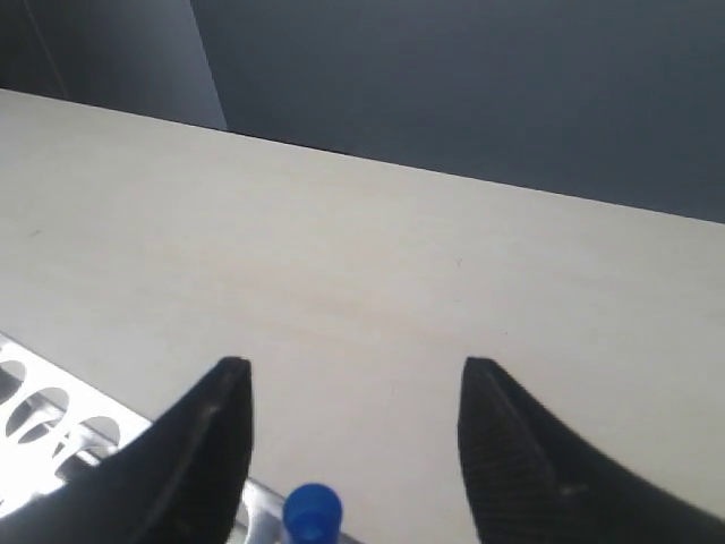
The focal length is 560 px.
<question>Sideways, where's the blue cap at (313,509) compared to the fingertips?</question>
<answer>9 mm to the left</answer>
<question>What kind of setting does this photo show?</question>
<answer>A tabletop or workbench</answer>
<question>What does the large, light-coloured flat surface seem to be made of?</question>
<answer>Wood or a wood-look laminate</answer>
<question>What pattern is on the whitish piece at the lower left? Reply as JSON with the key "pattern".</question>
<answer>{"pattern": "round holes"}</answer>
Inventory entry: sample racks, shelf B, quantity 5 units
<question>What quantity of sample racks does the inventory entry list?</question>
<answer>The entry lists 5 units of sample racks.</answer>
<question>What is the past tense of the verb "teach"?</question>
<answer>The past tense of "teach" is "taught".</answer>
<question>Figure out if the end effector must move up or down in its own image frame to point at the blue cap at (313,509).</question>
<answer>Down</answer>
